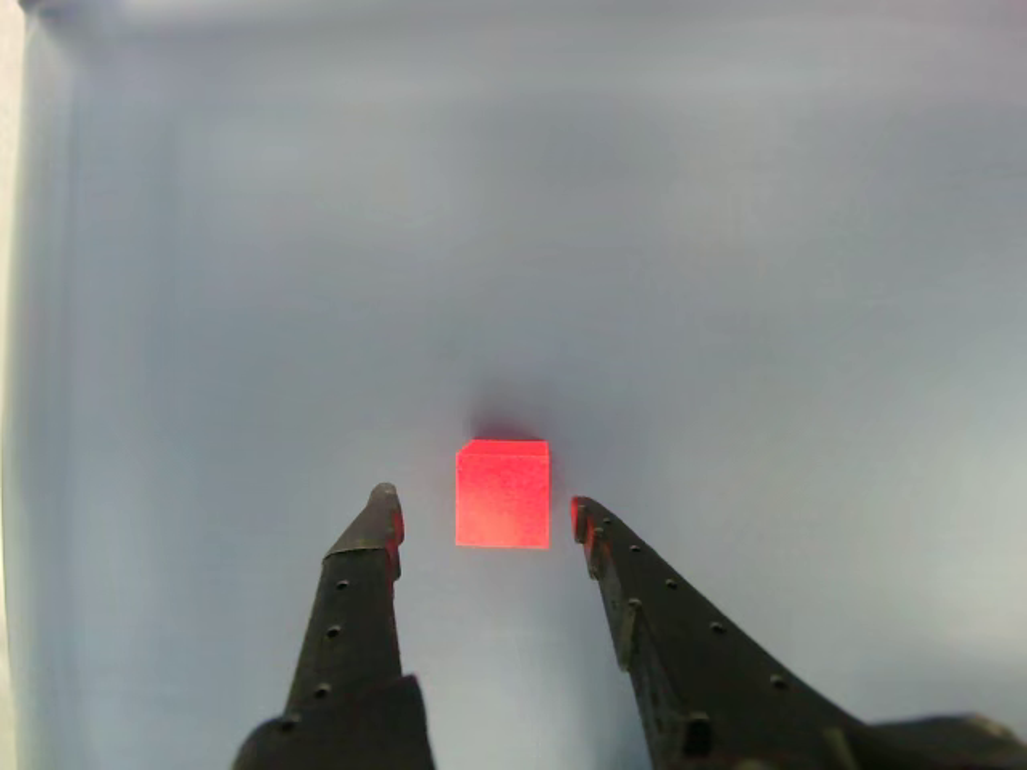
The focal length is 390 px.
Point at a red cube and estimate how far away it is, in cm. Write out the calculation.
Pixel: (503, 494)
Edge pixels: (456, 494), (548, 494)
Size in pixels = 548 - 456 = 92 px
Real size ≈ 3.1 cm
Depth = focal length * real size / size in pixels = 390 * 3.1 / 92 = 13.1 cm
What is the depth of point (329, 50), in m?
0.169
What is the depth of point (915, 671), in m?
0.174
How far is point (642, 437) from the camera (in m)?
0.174
